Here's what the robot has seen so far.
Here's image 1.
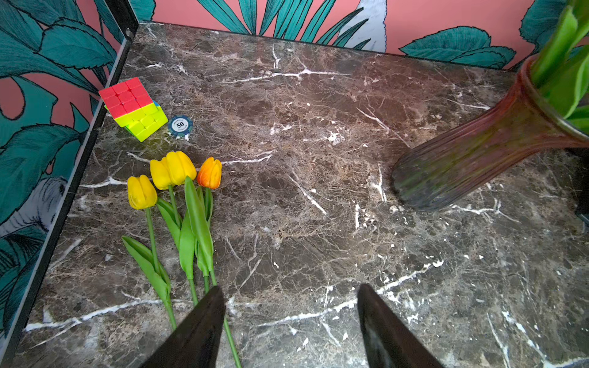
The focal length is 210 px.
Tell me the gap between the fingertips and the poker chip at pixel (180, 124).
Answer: around 13.7 in
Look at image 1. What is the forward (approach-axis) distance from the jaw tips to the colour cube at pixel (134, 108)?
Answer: around 9.6 in
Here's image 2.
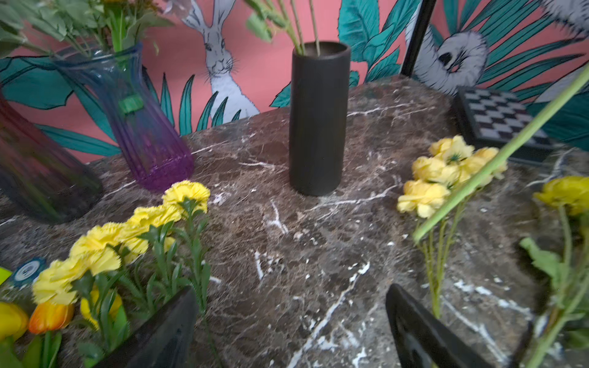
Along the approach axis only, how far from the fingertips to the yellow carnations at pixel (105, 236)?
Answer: around 5.9 in
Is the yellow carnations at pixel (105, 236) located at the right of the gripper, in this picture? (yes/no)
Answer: no
